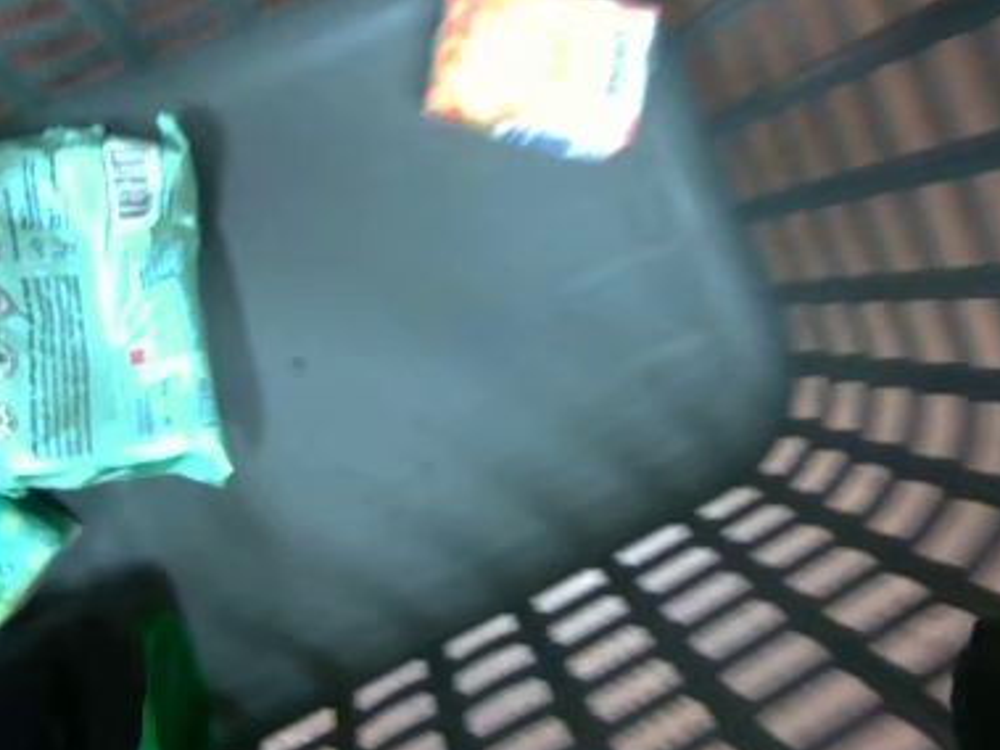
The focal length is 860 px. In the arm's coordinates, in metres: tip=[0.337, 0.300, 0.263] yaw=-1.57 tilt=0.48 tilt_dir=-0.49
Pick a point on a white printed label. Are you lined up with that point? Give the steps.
White printed label: at (127, 157)
Spot straight below the gripper: (401, 414)
Offset right in the picture ~ -0.089 m
Offset up in the picture ~ 0.087 m
Picture right, in the arm's axes = (cos(yaw), sin(yaw)) = (cos(-1.57), sin(-1.57)) = (0.001, -1.000)
Picture up, in the arm's axes = (-sin(yaw), cos(yaw)) = (1.000, 0.001)
Move = offset right * picture right + offset up * picture up = -0.089 * (0.001, -1.000) + 0.087 * (1.000, 0.001) = (0.087, 0.089) m
Goal = tip + move = (0.337, 0.300) + (0.087, 0.089) = (0.424, 0.389) m
Distance to move = sqrt(0.087**2 + 0.089**2) = 0.124 m
Lined up (within 0.02 m)? 0.124 >= 0.02, so no
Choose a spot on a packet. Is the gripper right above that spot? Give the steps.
Packet: at (67, 202)
Spot straight below the gripper: (401, 414)
Offset right in the picture ~ -0.107 m
Offset up in the picture ~ 0.072 m
Picture right, in the arm's axes = (cos(yaw), sin(yaw)) = (cos(-1.57), sin(-1.57)) = (0.001, -1.000)
Picture up, in the arm's axes = (-sin(yaw), cos(yaw)) = (1.000, 0.001)
Move = offset right * picture right + offset up * picture up = -0.107 * (0.001, -1.000) + 0.072 * (1.000, 0.001) = (0.072, 0.107) m
Goal = tip + move = (0.337, 0.300) + (0.072, 0.107) = (0.409, 0.407) m
Distance to move = sqrt(0.072**2 + 0.107**2) = 0.129 m
Lined up (within 0.02 m)? 0.129 >= 0.02, so no
